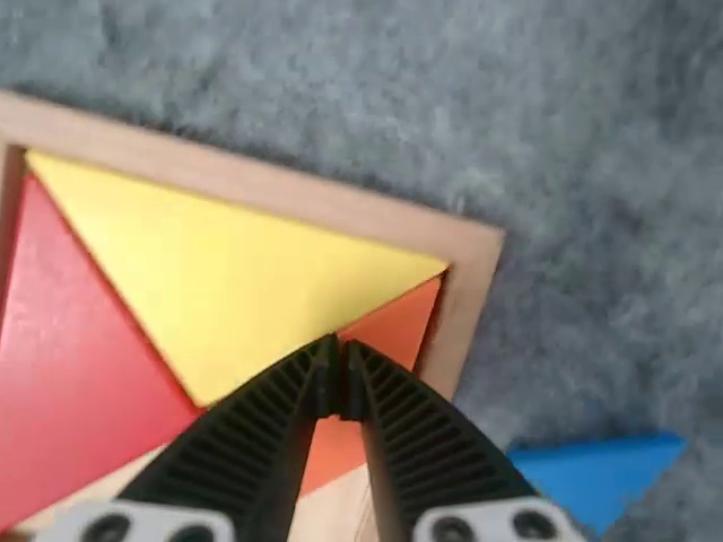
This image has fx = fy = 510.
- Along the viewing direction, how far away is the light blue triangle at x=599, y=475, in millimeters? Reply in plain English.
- The photo places the light blue triangle at x=599, y=475 at a depth of 137mm.
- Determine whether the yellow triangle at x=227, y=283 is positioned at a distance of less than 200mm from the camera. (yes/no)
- yes
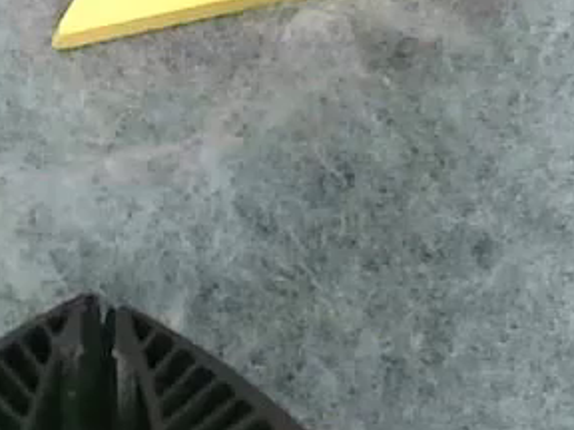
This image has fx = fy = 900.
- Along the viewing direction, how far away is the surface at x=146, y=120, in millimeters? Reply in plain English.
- The photo places the surface at x=146, y=120 at a depth of 152mm.
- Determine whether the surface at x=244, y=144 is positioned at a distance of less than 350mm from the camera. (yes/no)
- yes
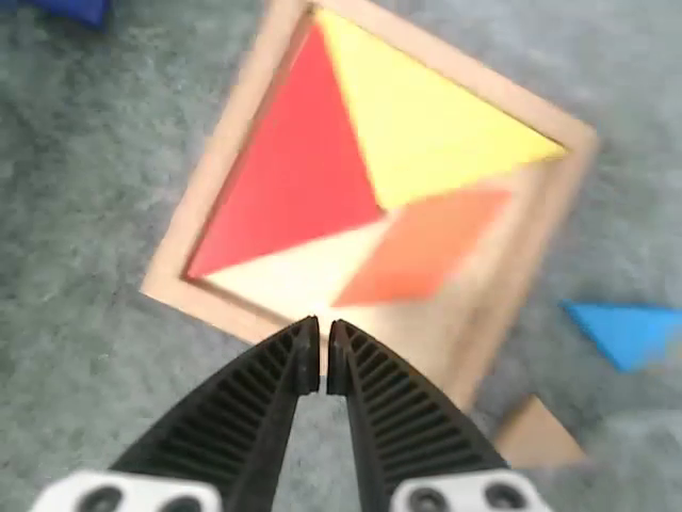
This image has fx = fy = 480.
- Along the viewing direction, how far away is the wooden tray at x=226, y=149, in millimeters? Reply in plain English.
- The photo places the wooden tray at x=226, y=149 at a depth of 160mm.
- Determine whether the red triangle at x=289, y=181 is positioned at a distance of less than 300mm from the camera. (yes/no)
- yes
